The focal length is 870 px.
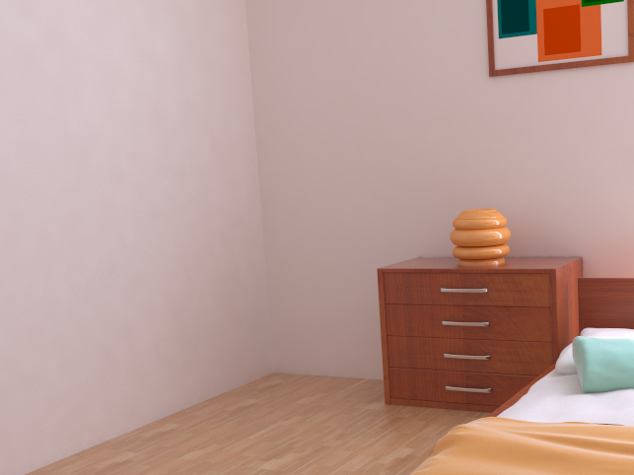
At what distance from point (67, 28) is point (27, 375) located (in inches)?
53.6

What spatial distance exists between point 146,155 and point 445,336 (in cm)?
153

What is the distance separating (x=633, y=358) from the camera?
270 centimetres

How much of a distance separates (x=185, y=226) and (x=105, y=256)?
53 cm

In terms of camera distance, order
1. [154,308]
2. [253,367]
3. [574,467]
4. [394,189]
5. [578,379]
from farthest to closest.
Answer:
[253,367]
[394,189]
[154,308]
[578,379]
[574,467]

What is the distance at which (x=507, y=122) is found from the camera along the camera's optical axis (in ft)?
12.8

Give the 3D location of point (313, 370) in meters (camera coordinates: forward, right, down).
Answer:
(4.59, -0.02, 0.70)

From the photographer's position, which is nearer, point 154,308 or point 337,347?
point 154,308

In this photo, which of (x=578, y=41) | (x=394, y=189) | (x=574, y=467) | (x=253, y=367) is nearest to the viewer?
(x=574, y=467)

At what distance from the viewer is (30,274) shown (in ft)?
11.1

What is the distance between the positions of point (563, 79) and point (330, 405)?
1.78m

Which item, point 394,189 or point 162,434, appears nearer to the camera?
point 162,434

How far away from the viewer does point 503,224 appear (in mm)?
3715

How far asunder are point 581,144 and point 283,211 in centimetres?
159

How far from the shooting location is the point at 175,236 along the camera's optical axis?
408cm

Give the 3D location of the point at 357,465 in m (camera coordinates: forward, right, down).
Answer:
(3.12, 0.15, 0.82)

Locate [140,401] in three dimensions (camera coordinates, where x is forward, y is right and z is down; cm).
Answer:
(386, -77, 72)

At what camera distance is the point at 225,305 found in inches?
172

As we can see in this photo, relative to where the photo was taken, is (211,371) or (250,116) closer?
(211,371)

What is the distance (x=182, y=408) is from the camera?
13.4ft

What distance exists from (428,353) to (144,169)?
1.48 metres

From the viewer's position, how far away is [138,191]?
3.89 meters

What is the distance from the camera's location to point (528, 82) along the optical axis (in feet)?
12.6
